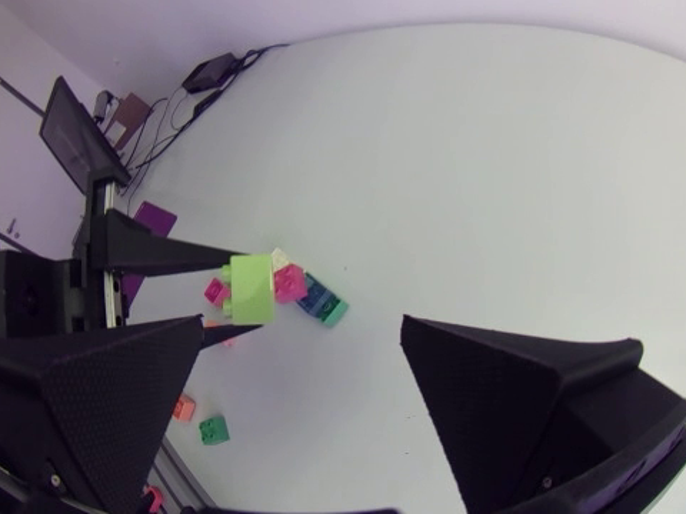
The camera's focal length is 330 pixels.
From the camera, how far is the point at (459, 269)?
Approximately 31.4cm
From the camera, how far is the point at (236, 297)?
Approximately 14.1cm
From the camera, how far is the point at (92, 54)?
Approximately 125.2cm
From the camera, how far is the point at (327, 339)?
Approximately 34.9cm
From the camera, how far is the point at (92, 257)?
Approximately 13.4cm
From the camera, how far is the point at (582, 219)?
Approximately 26.5cm
